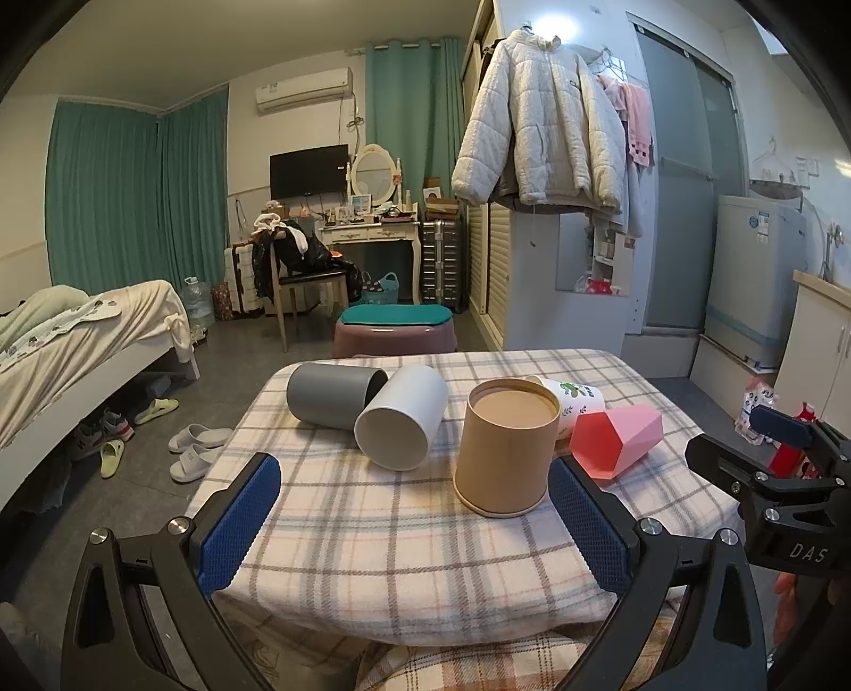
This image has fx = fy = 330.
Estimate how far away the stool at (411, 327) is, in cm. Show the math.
Real size ~ 31.8 cm
Opposite edges: (334, 331), (454, 326)
Size in pixels = sqrt((454 - 334)**2 + (331 - 326)**2) = 120 px
Distance from the camera = focal length * real size / size in pixels = 330 * 31.8 / 120 = 87.5 cm
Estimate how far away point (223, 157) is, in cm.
236.5
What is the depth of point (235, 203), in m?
2.55
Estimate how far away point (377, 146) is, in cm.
223.1
